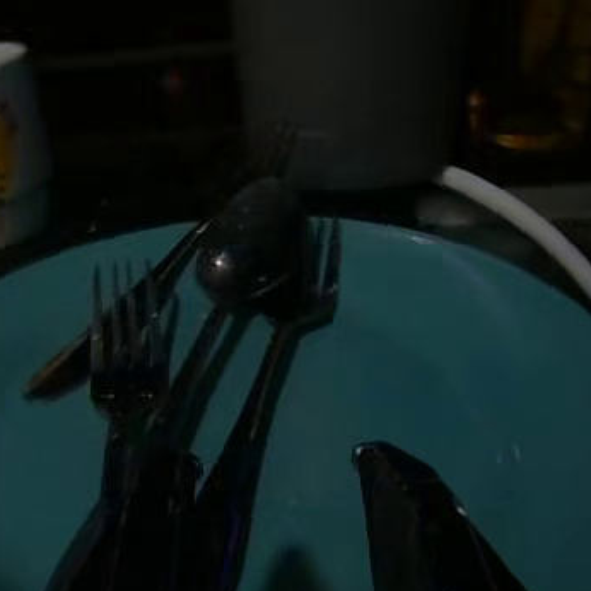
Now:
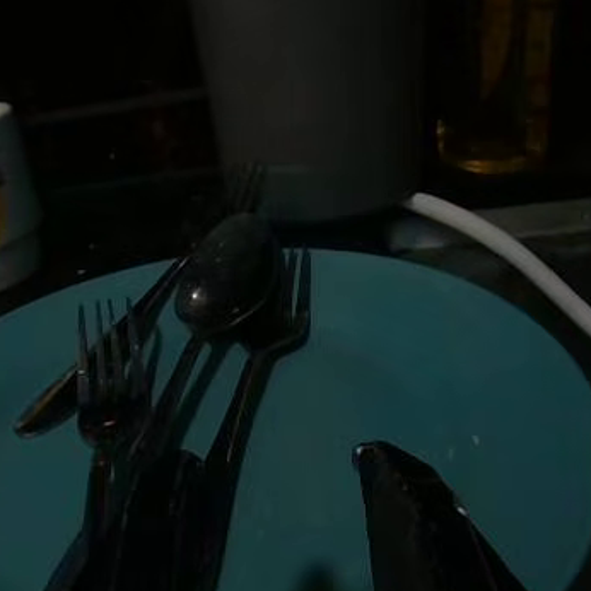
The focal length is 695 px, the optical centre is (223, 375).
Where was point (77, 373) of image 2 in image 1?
[91, 338]
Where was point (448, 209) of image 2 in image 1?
[480, 185]
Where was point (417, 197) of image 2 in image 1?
[450, 171]
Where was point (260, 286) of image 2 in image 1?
[287, 256]
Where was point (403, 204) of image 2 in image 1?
[435, 177]
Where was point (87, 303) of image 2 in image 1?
[104, 263]
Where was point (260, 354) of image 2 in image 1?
[286, 328]
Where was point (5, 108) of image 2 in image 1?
[21, 49]
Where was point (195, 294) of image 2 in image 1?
[218, 261]
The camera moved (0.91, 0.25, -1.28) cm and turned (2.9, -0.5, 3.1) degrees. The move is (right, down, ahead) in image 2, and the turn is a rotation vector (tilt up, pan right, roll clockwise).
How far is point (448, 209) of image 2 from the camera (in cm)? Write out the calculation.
Same point in image 1: (480, 185)
Lens distortion: small
Corrected for the turn = (480, 185) rotated by (-2.9, 0.5, -3.1) degrees = (474, 208)
Shift in x = 474 - 448 = 26 px
Pixels from centre = 474 - 223 = 251 px
Depth = (focal length * move right - pixels from centre * move ahead) / shift = (695 * 0.91 - 251 * (-1.28)) / 26 = (632.45 - (-321.28)) / 26 = 953.73 / 26 = 36.7 cm
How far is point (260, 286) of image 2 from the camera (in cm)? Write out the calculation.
Same point in image 1: (287, 256)
Lens distortion: small
Corrected for the turn = (287, 256) rotated by (-2.9, 0.5, -3.1) degrees = (287, 288)
Shift in x = 287 - 260 = 27 px
Pixels from centre = 287 - 223 = 64 px
Depth = (focal length * move right - pixels from centre * move ahead) / shift = (695 * 0.91 - 64 * (-1.28)) / 27 = (632.45 - (-81.92)) / 27 = 714.37 / 27 = 26.5 cm
